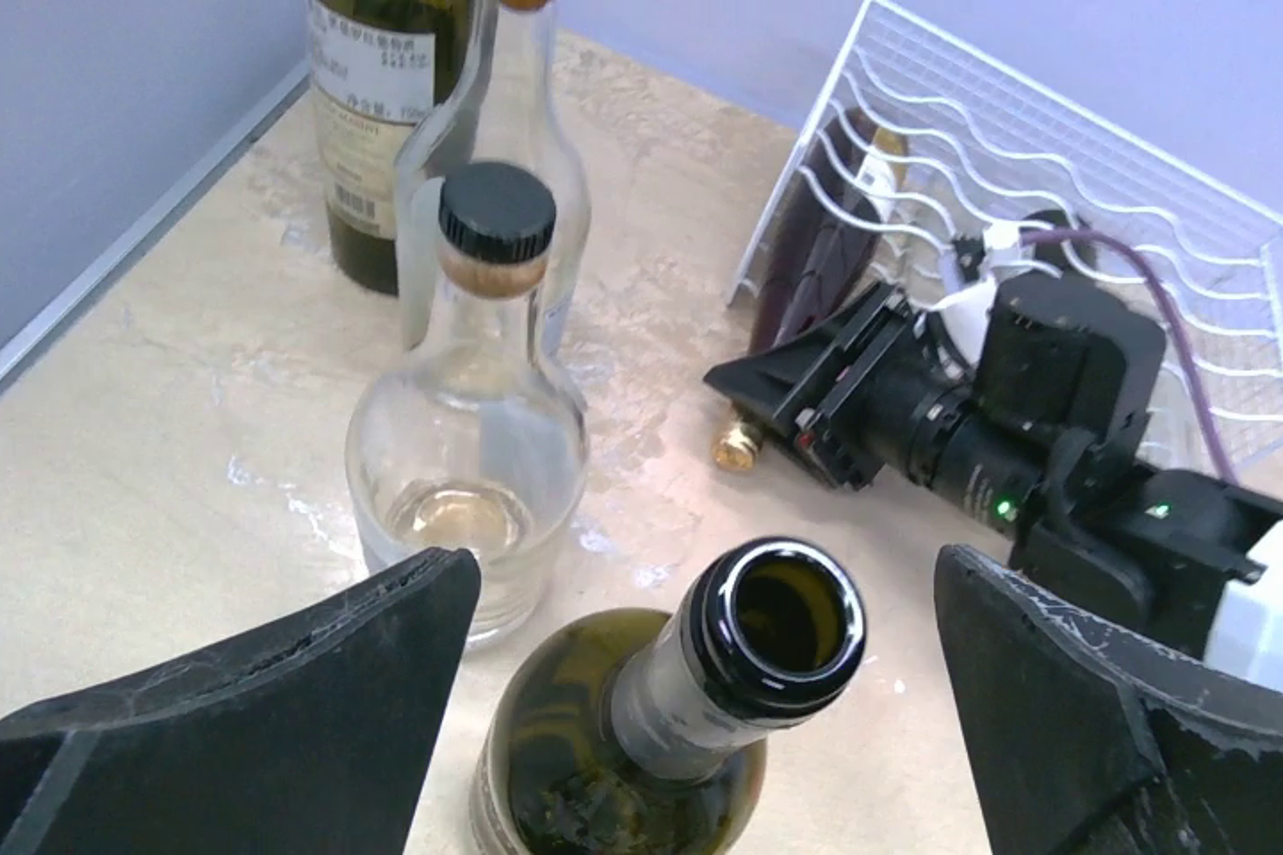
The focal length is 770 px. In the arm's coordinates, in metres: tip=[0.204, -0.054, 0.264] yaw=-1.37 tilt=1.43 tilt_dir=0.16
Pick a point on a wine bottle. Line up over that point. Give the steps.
Wine bottle: at (685, 686)
Spot straight below the gripper: (548, 788)
Offset right in the image: about -0.006 m (as if seen from straight overhead; perspective puts the point's pixel right of the landing spot)
Offset up in the image: about -0.027 m (as if seen from straight overhead; perspective puts the point's pixel above the landing spot)
Image right, in the arm's axes = (cos(yaw), sin(yaw)) = (cos(-1.37), sin(-1.37)) = (0.199, -0.980)
Image up, in the arm's axes = (-sin(yaw), cos(yaw)) = (0.980, 0.199)
Move = offset right * image right + offset up * image up = -0.006 * (0.199, -0.980) + (-0.027) * (0.980, 0.199) = (-0.028, 0.001) m
Target = tip + move = (0.204, -0.054) + (-0.028, 0.001) = (0.176, -0.053) m
Length of the move = sqrt((-0.028)^2 + 0.001^2) = 0.028 m
Lined up before moving (within 0.02 m)? 0.028 >= 0.02, so no
